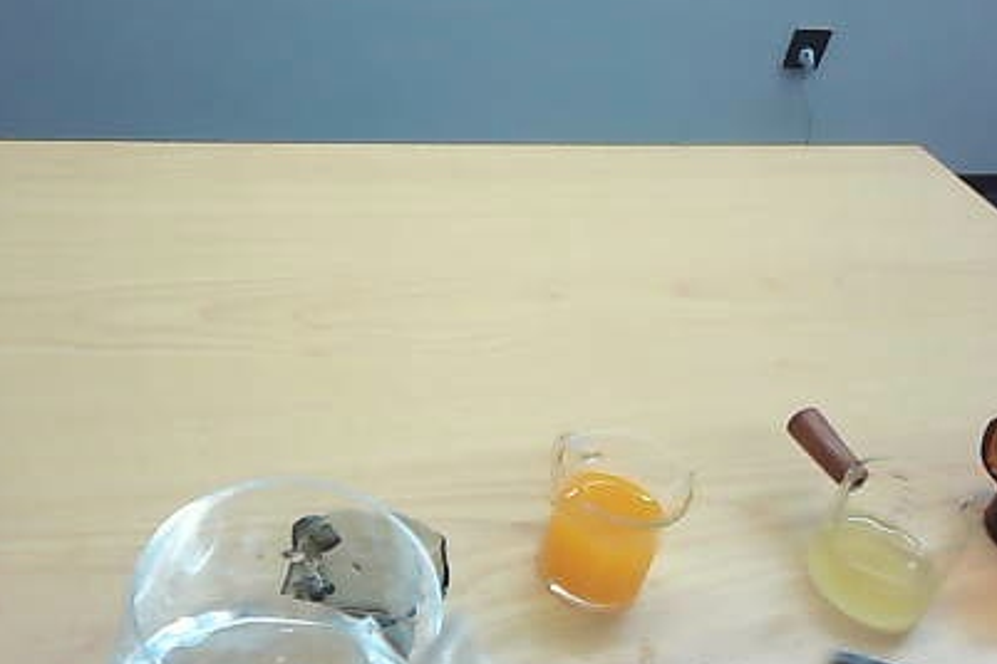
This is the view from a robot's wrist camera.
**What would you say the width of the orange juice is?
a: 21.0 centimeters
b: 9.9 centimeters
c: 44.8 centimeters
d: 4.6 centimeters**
d

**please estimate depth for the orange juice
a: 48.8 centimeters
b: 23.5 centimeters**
a

